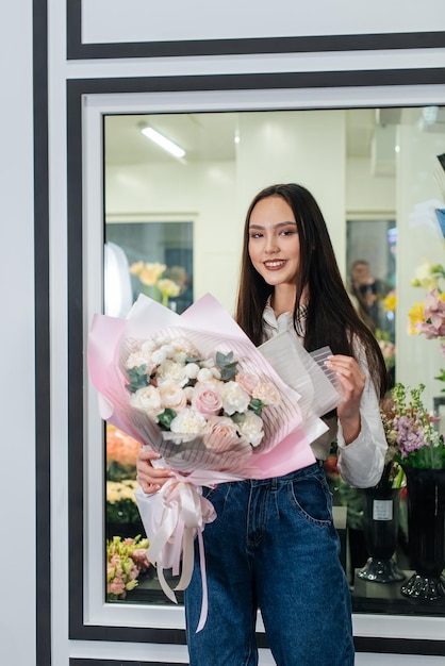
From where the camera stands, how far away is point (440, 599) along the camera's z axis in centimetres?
202

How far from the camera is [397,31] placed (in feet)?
6.38

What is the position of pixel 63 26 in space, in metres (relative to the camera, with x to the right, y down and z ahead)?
(-0.46, -0.88, 2.04)

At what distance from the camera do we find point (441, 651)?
197cm

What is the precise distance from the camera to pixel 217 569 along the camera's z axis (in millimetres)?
1499

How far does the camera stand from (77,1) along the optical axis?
2.03 meters

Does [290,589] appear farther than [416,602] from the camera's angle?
No

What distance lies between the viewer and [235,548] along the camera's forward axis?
1495 millimetres

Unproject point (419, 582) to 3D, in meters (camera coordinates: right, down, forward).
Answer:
(0.57, 0.72, 2.04)

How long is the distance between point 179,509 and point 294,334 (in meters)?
0.46

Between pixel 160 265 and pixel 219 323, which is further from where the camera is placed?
pixel 160 265

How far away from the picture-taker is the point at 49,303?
2.05 meters

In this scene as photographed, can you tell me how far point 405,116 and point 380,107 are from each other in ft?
0.26

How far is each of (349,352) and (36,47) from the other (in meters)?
1.26

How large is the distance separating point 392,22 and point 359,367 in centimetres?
99

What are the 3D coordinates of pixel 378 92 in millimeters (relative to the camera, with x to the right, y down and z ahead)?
(436, -674, 1978)

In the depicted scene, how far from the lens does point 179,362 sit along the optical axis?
4.44ft

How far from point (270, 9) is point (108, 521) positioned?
5.06 feet

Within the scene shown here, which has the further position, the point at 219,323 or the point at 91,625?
the point at 91,625

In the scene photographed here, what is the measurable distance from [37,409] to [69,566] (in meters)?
0.47

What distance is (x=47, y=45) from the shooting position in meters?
2.04
